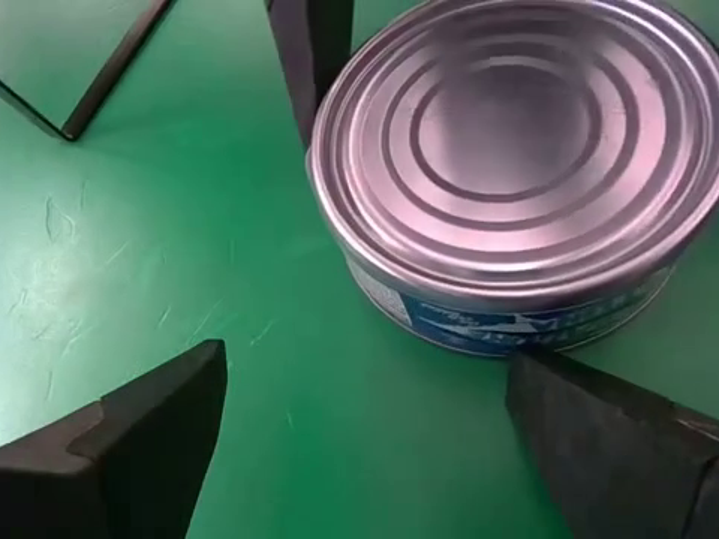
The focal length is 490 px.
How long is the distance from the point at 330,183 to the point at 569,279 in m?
0.044

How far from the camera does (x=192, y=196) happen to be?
151mm

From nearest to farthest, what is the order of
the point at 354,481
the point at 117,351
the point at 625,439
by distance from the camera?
1. the point at 625,439
2. the point at 354,481
3. the point at 117,351

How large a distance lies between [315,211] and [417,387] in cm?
5.6

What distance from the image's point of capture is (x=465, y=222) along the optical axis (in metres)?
0.082

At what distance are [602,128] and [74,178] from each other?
0.559 ft

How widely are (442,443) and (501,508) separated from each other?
1.6 cm

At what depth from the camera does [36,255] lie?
0.160 meters

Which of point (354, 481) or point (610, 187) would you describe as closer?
point (610, 187)

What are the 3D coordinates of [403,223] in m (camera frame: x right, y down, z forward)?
(0.007, -0.008, 0.084)

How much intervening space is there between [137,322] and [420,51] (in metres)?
0.104

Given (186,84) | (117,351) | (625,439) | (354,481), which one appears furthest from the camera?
(186,84)

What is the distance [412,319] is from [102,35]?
201mm

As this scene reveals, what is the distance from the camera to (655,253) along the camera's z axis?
0.238ft

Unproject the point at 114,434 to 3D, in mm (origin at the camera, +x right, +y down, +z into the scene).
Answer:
(-32, 22, 61)

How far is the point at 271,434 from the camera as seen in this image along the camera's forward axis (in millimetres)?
113

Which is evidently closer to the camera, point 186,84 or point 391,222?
point 391,222

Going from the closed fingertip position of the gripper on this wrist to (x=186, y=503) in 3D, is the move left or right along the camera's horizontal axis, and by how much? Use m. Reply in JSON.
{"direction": "left", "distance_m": 0.033}

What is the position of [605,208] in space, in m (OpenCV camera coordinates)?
(0.038, -0.009, 0.077)

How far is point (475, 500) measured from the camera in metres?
0.097

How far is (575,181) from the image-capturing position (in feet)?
0.263

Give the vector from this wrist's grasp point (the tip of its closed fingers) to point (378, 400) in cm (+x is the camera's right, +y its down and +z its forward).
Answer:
(0.2, 0.9, 0.0)

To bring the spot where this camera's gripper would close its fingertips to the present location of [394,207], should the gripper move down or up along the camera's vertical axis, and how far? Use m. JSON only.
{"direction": "up", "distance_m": 0.031}

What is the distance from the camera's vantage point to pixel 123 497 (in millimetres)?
61

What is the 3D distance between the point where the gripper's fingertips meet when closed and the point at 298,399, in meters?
0.021

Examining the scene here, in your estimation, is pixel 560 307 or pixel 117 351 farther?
pixel 117 351

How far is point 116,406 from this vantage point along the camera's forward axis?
0.228 ft
